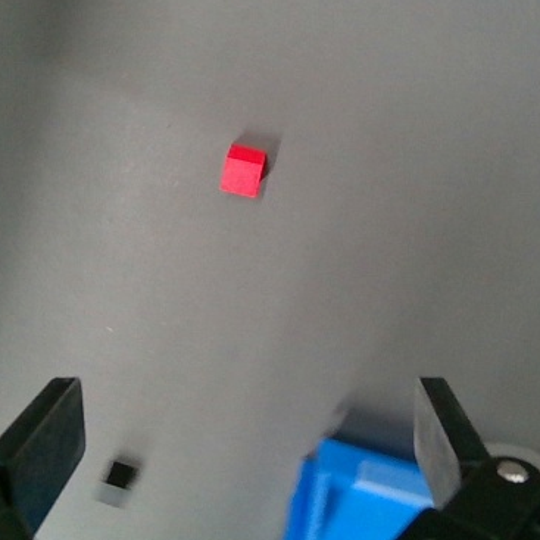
**Question:** which one closer to camera, the black cube located at (115, 478) or the red cube located at (243, 171)?
**Answer:** The red cube, I think.

**Question:** How wide does the red cube located at (243, 171) measure?
**Answer:** Roughly 0.04 metres.

